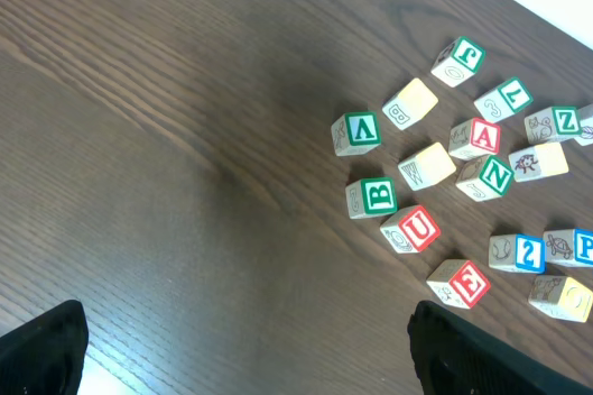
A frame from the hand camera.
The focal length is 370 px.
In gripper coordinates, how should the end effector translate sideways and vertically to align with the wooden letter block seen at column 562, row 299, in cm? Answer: 27.9 cm to the right, 15.0 cm down
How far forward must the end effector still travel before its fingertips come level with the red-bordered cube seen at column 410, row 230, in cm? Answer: 19.0 cm
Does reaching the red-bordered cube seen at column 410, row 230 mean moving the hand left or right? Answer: right
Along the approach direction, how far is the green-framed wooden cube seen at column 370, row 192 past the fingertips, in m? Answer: 0.204 m
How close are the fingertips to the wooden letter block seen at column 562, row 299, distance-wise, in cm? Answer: 36.1 cm
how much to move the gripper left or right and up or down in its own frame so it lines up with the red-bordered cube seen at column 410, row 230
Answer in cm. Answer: 14.0 cm to the right, 9.0 cm down
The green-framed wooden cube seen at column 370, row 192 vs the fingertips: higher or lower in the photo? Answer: higher
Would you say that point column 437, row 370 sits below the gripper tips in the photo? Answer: yes
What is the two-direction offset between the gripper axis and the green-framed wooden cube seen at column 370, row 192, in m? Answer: 0.106 m to the right, 0.061 m down
